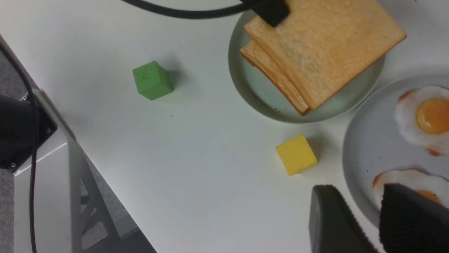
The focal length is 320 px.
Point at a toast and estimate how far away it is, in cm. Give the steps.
Pixel: (253, 53)
Edges: (245, 45), (308, 110)
Span in pixels = √((308 - 245)² + (110 - 45)²) = 91 px
Actual span ≈ 11.1 cm
Depth = focal length · actual span / span in pixels = 320 · 11.1 / 91 = 39.0 cm
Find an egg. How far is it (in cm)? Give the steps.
Pixel: (421, 111)
Edges: (421, 87), (421, 146)
Span in pixels = 146 - 87 = 59 px
Actual span ≈ 6.5 cm
Depth = focal length · actual span / span in pixels = 320 · 6.5 / 59 = 35.3 cm
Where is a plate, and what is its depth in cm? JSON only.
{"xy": [256, 89], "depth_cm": 41.0}
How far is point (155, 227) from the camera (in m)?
0.412
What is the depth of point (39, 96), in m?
0.490
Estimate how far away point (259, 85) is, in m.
0.409
